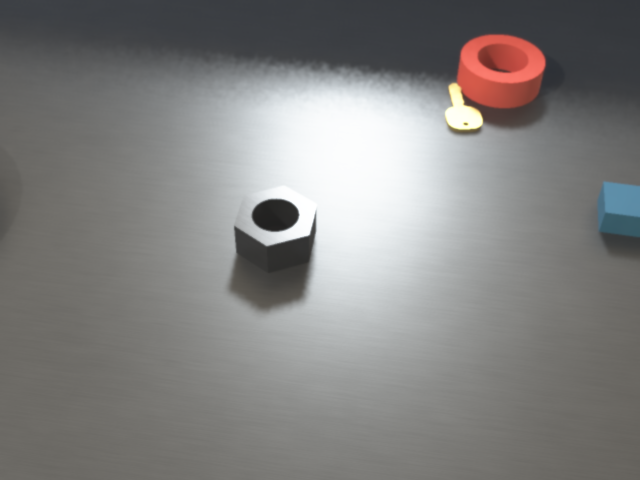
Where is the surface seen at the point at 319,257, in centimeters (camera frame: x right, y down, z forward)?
(0.0, 0.9, 45.2)

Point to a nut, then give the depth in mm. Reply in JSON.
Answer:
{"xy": [271, 214], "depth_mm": 460}

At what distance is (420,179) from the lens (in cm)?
49.4

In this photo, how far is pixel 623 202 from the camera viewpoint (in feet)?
1.516

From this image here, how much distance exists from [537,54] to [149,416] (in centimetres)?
33.1

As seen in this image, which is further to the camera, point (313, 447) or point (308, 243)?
point (308, 243)

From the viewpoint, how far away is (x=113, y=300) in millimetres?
430

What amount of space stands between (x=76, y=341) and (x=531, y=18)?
389 millimetres

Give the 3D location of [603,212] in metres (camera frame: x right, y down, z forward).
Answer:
(0.150, -0.015, 0.462)

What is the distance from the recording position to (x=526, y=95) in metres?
0.539

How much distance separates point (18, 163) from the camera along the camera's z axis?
19.68 inches

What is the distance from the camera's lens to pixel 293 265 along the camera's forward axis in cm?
44.6

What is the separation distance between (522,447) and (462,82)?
0.256m

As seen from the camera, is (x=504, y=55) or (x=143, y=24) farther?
(x=143, y=24)

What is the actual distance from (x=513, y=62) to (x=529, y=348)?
0.225 m

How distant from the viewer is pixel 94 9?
0.614m

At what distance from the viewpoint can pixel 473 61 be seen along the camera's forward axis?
0.542 meters

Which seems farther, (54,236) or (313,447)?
(54,236)
